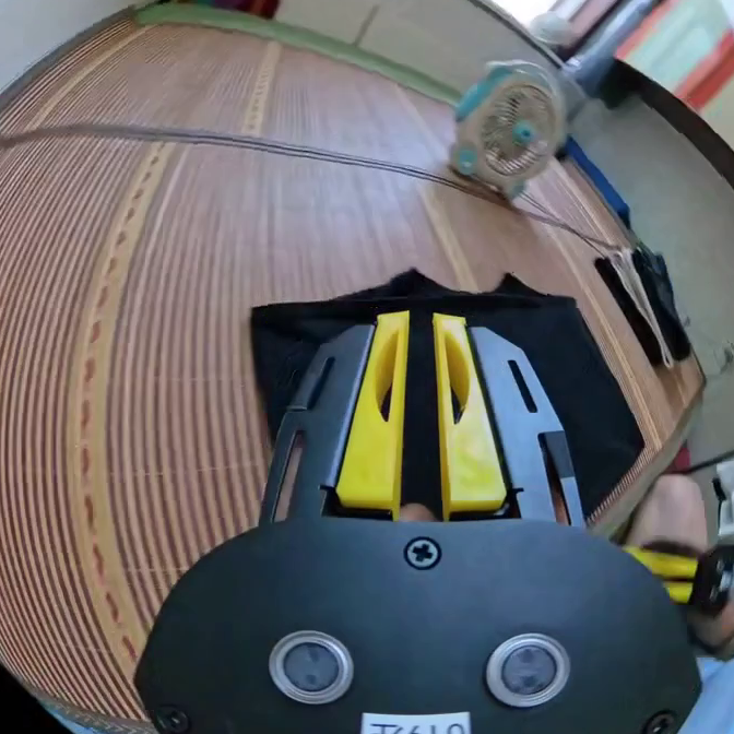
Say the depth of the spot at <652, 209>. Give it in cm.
122.1 cm or so.
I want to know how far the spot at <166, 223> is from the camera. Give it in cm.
34.4 cm, roughly.
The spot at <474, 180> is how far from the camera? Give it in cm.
About 73.0 cm from the camera.
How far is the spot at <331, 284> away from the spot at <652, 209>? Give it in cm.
They're about 219.3 cm apart.
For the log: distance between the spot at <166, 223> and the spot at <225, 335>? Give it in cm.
About 19.4 cm, straight-line.
